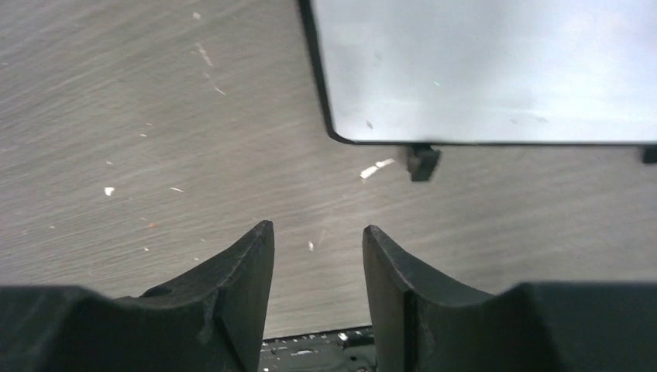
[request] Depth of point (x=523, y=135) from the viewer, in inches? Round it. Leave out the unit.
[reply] 8
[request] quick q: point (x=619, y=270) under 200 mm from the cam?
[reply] no
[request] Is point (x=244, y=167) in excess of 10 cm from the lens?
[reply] yes
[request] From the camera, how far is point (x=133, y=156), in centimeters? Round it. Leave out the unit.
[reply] 28
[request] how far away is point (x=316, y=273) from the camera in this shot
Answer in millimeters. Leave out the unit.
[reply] 302
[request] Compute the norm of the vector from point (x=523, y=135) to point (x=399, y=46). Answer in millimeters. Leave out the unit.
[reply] 105
